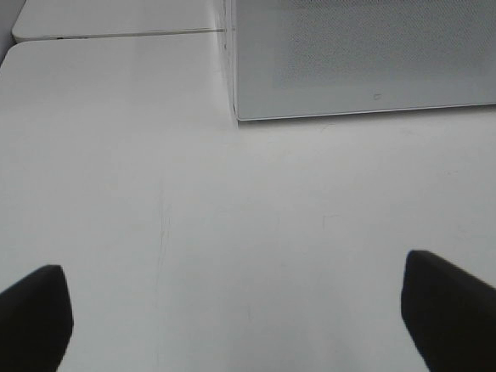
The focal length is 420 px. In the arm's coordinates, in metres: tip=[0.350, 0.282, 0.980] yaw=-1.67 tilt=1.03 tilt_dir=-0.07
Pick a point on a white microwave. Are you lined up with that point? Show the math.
White microwave: at (368, 59)
Where the gripper would land if lowered vertically: below the picture
Offset right in the picture ≈ 0.141 m
Offset up in the picture ≈ 0.350 m
Picture right, in the arm's axes = (cos(yaw), sin(yaw)) = (cos(-1.67), sin(-1.67)) = (-0.099, -0.995)
Picture up, in the arm's axes = (-sin(yaw), cos(yaw)) = (0.995, -0.099)
Move = offset right · picture right + offset up · picture up = 0.141 · (-0.099, -0.995) + 0.350 · (0.995, -0.099) = (0.334, -0.175) m
Goal = tip + move = (0.350, 0.282) + (0.334, -0.175) = (0.684, 0.107) m
Distance to move = √(0.334² + (-0.175)²) = 0.377 m
Lined up (within 0.02 m)? 0.377 ≥ 0.02, so no
